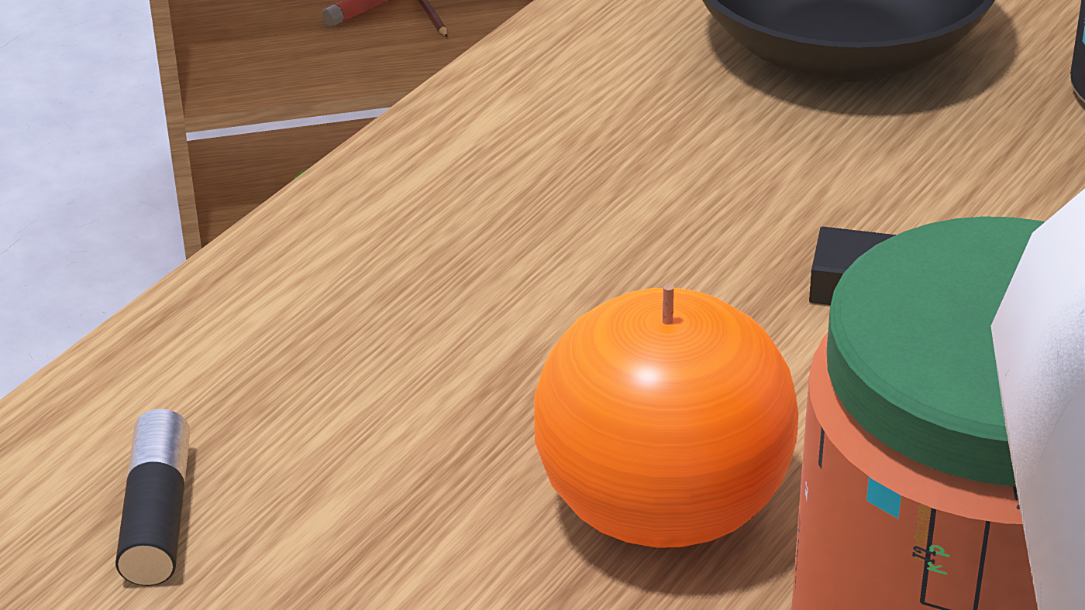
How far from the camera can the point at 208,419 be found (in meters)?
0.585

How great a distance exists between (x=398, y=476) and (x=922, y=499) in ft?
0.563

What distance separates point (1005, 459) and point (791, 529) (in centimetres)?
12.9

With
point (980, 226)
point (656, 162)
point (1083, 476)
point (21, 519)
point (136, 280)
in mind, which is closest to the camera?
point (1083, 476)

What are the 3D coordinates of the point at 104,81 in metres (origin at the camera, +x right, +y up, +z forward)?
(-0.482, 0.246, 2.444)

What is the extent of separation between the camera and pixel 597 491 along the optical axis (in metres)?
0.516

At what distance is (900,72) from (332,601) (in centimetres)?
27.5

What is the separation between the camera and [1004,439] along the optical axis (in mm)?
422

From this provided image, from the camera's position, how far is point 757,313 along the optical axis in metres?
0.617

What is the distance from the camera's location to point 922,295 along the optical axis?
45.5cm

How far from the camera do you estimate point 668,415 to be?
506 millimetres

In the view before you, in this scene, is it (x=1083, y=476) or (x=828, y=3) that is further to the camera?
(x=828, y=3)

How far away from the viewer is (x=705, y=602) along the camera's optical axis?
0.528 m

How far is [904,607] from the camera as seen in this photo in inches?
17.83

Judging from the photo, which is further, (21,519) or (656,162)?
(656,162)

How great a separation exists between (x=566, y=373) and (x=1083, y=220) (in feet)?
0.592

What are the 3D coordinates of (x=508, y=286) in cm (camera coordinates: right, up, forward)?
(-1.0, 0.5, 62.8)

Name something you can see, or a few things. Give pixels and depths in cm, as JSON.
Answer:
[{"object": "battery", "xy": [153, 498], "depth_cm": 53.9}]
